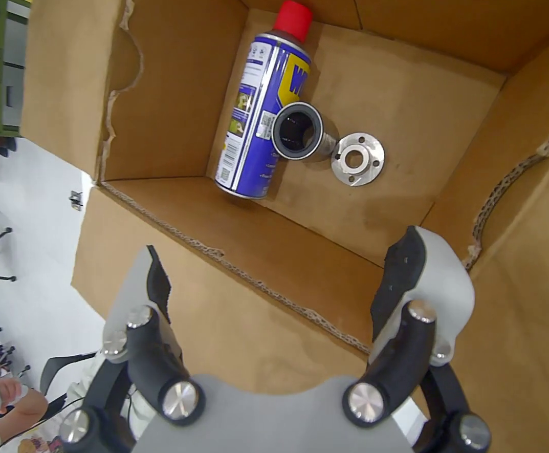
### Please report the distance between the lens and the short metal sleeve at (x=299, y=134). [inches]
approx. 10.2 in

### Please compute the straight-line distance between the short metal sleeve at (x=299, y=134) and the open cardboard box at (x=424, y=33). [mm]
approx. 144 mm

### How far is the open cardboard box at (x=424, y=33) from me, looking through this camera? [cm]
approx. 20.4 cm

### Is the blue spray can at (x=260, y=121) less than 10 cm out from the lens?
nope

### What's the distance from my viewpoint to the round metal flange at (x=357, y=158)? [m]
approx. 0.271 m

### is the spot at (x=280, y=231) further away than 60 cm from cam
nope

